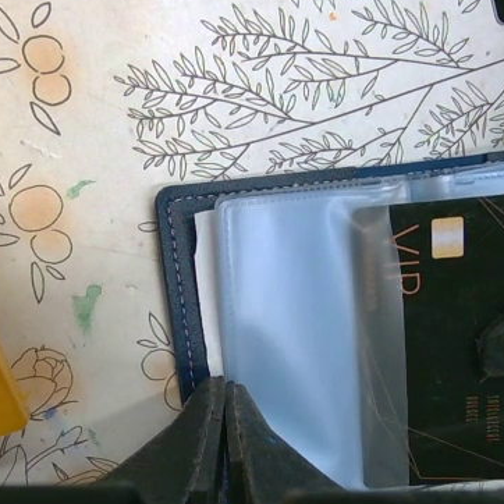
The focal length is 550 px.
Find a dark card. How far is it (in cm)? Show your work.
Position in the image: (474, 255)
Edges: (469, 199), (491, 478)
Span in pixels = √((491 − 469)² + (478 − 199)²) = 280 px
True span ≈ 8.4 cm
Depth = focal length × true span ÷ span in pixels = 550 × 8.4 ÷ 280 = 16.5 cm
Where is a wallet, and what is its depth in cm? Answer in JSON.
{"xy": [458, 178], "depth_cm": 15.9}
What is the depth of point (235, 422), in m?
0.11
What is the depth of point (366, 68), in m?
0.16
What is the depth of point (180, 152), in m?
0.14
